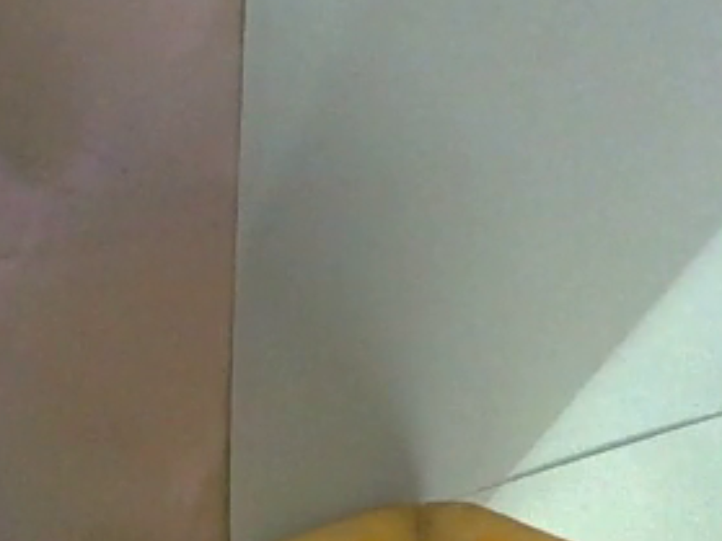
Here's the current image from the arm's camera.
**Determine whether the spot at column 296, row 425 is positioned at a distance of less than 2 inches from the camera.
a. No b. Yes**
a

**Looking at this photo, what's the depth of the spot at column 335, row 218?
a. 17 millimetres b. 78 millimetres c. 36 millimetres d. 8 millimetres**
b

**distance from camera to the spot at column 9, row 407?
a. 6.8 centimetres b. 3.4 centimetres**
a

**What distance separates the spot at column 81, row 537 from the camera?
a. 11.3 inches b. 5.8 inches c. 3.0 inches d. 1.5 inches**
c

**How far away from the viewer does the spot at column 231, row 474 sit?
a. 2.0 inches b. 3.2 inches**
b

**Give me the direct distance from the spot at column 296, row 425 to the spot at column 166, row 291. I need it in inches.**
0.7 inches

